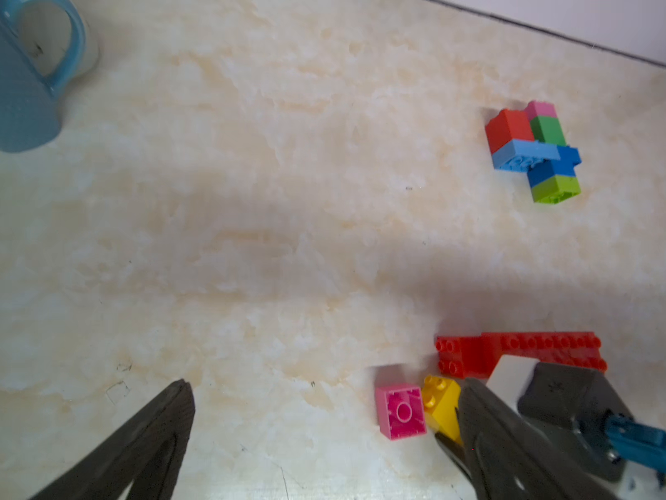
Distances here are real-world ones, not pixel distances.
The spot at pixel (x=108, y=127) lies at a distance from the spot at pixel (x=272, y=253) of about 0.185 m.
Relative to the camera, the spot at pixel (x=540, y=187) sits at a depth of 0.344 m.
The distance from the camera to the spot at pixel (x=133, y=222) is 0.229 m.
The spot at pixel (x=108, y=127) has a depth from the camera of 0.243 m.
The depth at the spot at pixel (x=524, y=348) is 0.228 m.
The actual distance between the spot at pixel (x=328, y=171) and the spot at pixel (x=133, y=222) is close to 0.183 m.
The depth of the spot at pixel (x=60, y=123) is 0.231 m.
